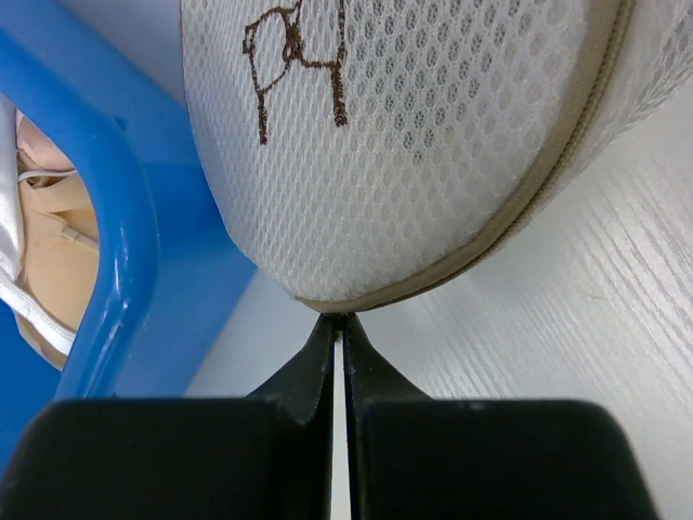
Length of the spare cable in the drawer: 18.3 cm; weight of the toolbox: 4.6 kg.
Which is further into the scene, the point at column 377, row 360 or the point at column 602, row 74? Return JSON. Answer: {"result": "point at column 377, row 360"}
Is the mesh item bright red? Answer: No, it's white.
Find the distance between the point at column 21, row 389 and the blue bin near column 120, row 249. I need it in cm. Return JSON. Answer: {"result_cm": 31.8}
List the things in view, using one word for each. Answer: Bag, bin, clothing, gripper, table
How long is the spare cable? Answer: The spare cable is 18.3 cm long.
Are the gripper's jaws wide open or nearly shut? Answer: The gripper's jaws are nearly shut at their tips.
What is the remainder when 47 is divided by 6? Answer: It's 5.
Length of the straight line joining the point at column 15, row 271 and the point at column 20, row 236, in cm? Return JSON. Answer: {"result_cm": 2.4}
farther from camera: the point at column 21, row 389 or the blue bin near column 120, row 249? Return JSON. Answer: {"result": "point at column 21, row 389"}
